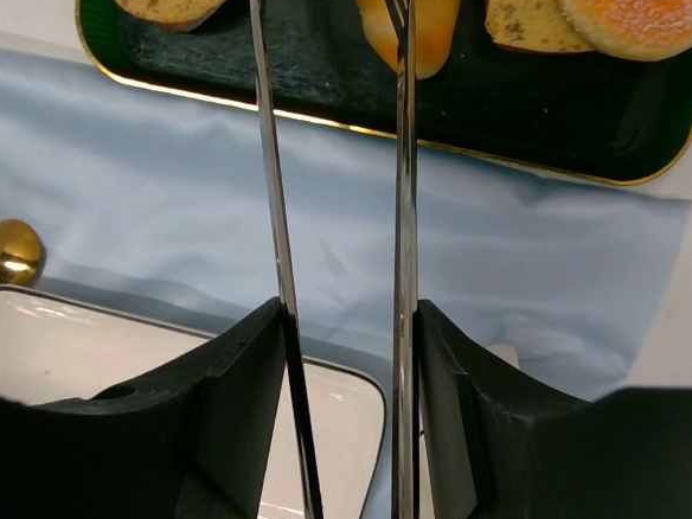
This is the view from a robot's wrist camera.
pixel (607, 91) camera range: 22.7 centimetres
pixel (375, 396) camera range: 26.7 centimetres
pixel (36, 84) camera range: 25.6 centimetres
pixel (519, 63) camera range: 22.9 centimetres
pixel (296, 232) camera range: 26.5 centimetres
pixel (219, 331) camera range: 29.0 centimetres
